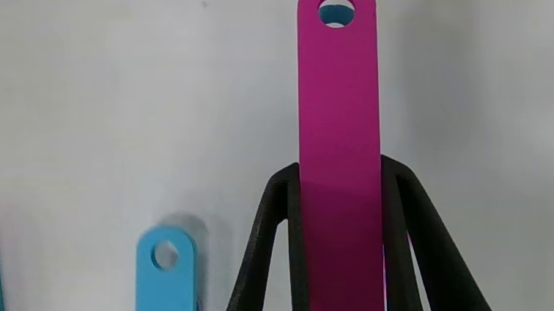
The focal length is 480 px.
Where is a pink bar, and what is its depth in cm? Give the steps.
Pixel: (340, 185)
Opposite edges: (300, 192), (381, 189)
Apparent size = sqrt((381 - 300)^2 + (192 - 189)^2) = 81 px
Physical size ≈ 2.0 cm
Depth = focal length * physical size / apparent size = 480 * 2.0 / 81 = 11.9 cm
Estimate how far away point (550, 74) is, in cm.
15.2
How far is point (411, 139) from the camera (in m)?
0.157
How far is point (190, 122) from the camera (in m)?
0.167
